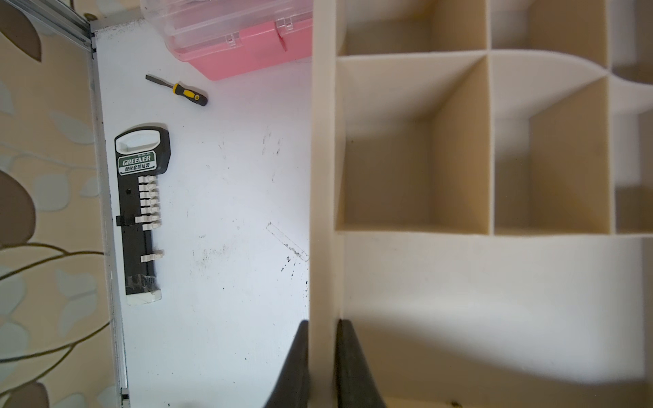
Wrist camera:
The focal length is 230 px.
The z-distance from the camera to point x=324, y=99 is 8 cm.
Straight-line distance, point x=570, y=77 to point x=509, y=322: 13 cm.
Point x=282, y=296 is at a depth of 36 cm.
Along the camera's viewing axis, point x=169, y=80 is 40 cm out.
